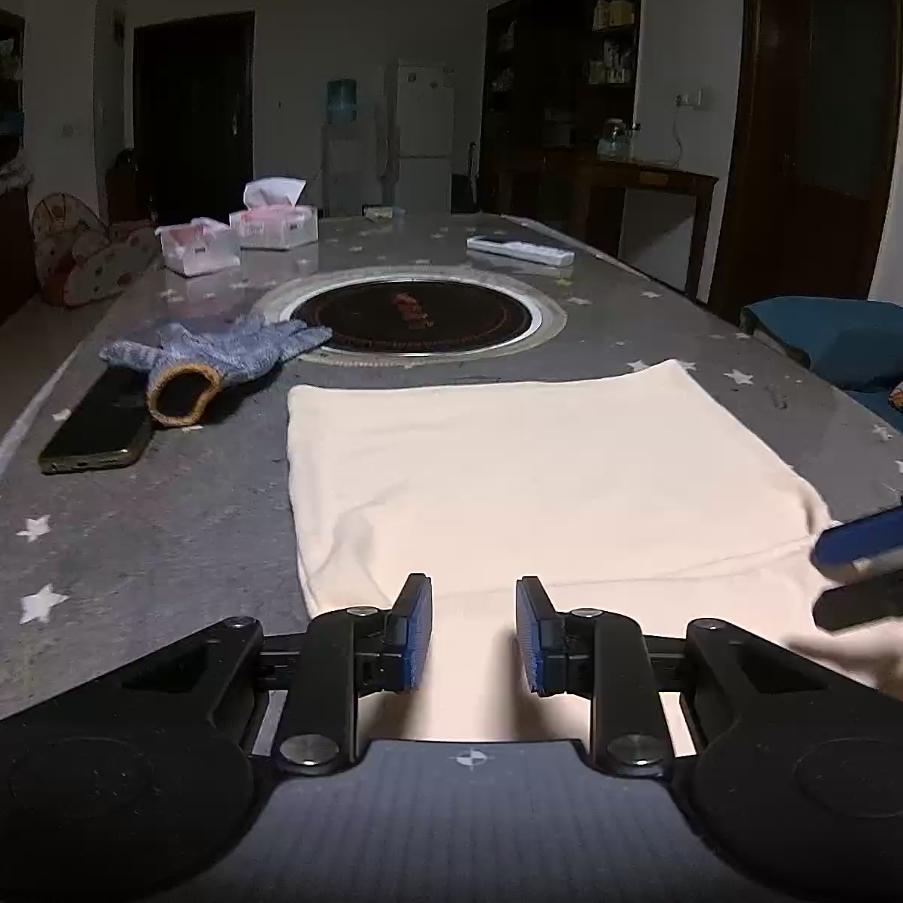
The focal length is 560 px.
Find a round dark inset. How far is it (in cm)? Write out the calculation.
Pixel: (384, 314)
Endpoints: (292, 316), (533, 316)
Span in the image = 533 - 292 = 241 px
Real span ≈ 23.8 cm
Distance = focal length × real span / span in the image = 560 × 23.8 / 241 = 55.3 cm
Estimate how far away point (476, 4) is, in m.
3.811
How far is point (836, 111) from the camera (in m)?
1.596
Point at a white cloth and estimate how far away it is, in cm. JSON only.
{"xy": [628, 491], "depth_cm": 28.7}
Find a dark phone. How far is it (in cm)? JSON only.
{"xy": [107, 433], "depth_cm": 29.9}
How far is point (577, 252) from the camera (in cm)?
82.5
